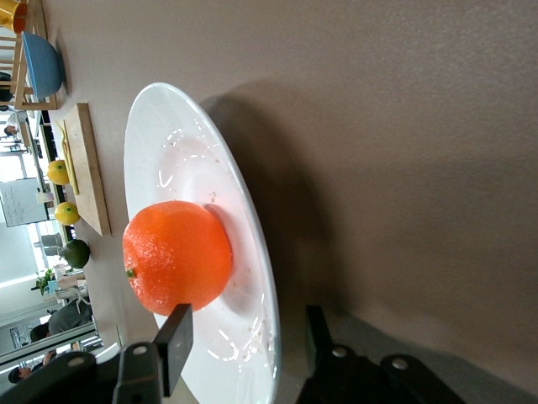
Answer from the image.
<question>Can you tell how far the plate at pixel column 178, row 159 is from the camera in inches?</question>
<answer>Approximately 10 inches</answer>
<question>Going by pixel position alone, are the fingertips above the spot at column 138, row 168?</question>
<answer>No</answer>
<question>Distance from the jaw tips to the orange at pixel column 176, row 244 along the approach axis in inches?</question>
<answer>Approximately 1 inch</answer>
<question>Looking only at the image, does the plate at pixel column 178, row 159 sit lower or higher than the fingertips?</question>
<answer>Higher</answer>
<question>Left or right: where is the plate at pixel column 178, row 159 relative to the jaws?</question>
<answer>Left</answer>
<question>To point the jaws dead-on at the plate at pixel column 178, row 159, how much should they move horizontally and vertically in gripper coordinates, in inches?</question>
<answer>Left: 2 inches, then up: 3 inches</answer>
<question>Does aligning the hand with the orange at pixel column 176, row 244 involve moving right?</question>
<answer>No</answer>
